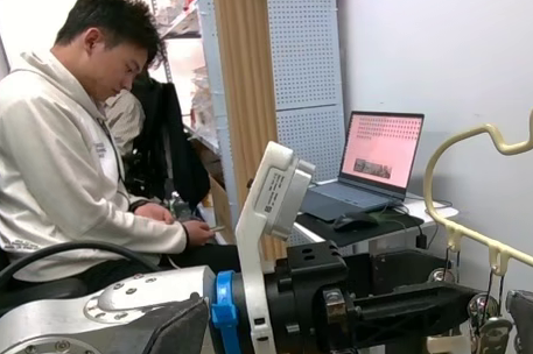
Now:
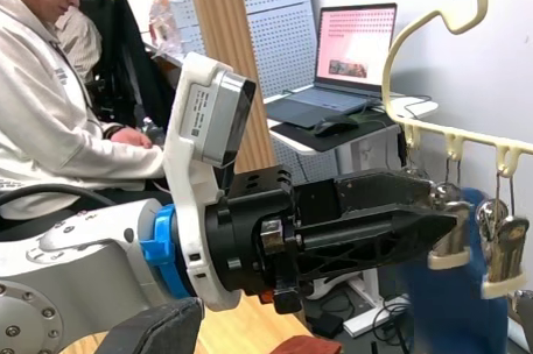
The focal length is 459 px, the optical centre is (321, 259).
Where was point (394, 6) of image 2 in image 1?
[422, 117]
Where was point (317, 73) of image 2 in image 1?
[342, 169]
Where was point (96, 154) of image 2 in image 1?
[116, 226]
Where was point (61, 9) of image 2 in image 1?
[113, 92]
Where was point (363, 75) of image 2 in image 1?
[386, 175]
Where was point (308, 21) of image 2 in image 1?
[338, 121]
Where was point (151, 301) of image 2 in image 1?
out of view
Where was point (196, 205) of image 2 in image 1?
moved
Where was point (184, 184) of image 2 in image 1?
moved
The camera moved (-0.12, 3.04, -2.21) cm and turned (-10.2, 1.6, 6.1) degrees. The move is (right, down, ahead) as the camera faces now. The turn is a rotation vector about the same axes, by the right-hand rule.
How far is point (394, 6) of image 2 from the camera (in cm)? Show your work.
Match in image 1: (422, 117)
Lens distortion: small
Corrected for the turn = (422, 117) rotated by (10.2, -1.6, -6.1) degrees = (395, 12)
Disparity in y = 12 - 6 = 6 px, too small to triangulate
Estimated depth ~ 115.3 cm
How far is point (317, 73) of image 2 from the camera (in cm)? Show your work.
Match in image 1: (342, 169)
Lens distortion: small
Corrected for the turn = (342, 169) rotated by (10.2, -1.6, -6.1) degrees = (315, 79)
Disparity in y = 79 - 73 = 6 px, too small to triangulate
Estimated depth ~ 140.6 cm
